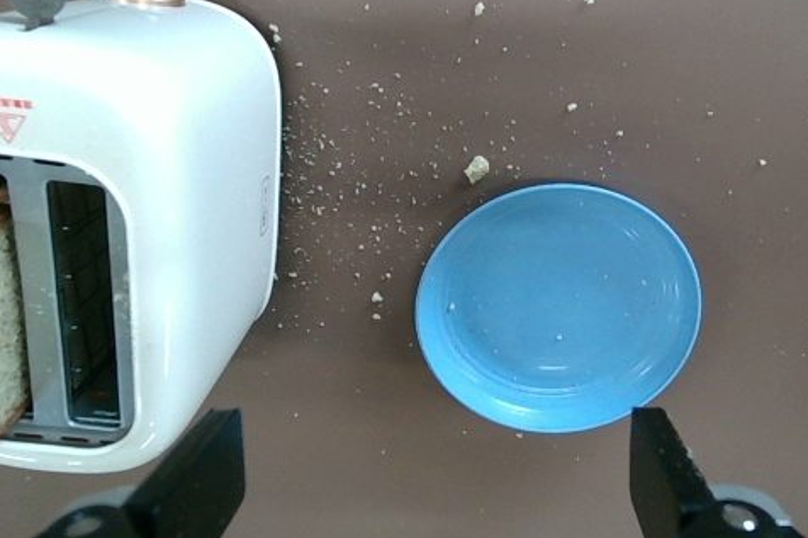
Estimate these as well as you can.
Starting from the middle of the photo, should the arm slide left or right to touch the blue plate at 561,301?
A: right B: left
A
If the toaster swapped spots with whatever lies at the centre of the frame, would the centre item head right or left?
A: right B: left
B
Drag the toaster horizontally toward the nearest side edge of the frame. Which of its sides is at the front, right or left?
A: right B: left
B
